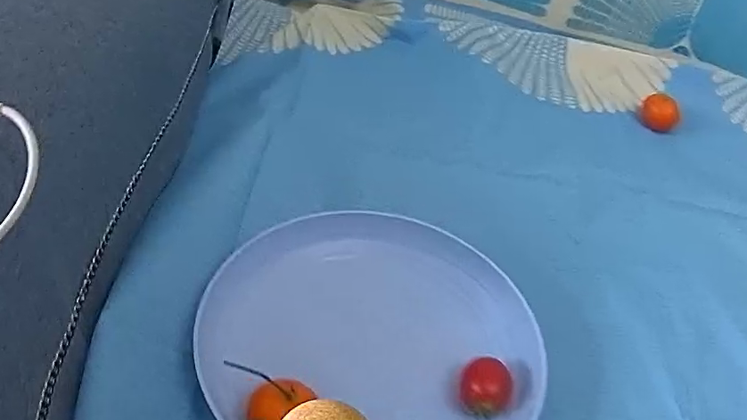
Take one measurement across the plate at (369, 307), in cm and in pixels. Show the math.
Real span ~ 20.1 cm
Edges: (197, 311), (545, 355)
Apparent span = sqrt((545 - 197)**2 + (355 - 311)**2) = 351 px
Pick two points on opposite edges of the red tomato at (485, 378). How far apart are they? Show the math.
Real span ~ 3.3 cm
Edges: (485, 357), (485, 416)
Apparent span = 416 - 357 = 59 px
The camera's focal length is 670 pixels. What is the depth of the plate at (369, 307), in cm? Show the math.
Depth = focal length * real span / apparent span = 670 * 20.1 / 351 = 38.4 cm
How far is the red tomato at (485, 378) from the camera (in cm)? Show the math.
Depth = focal length * real span / apparent span = 670 * 3.3 / 59 = 37.5 cm
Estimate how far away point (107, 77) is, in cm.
37.0
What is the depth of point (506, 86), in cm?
58.7
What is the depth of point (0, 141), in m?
0.267
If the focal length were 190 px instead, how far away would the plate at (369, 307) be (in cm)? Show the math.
Depth = focal length * real span / apparent span = 190 * 20.1 / 351 = 10.9 cm
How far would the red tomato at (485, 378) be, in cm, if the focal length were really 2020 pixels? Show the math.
Depth = focal length * real span / apparent span = 2020 * 3.3 / 59 = 113.0 cm
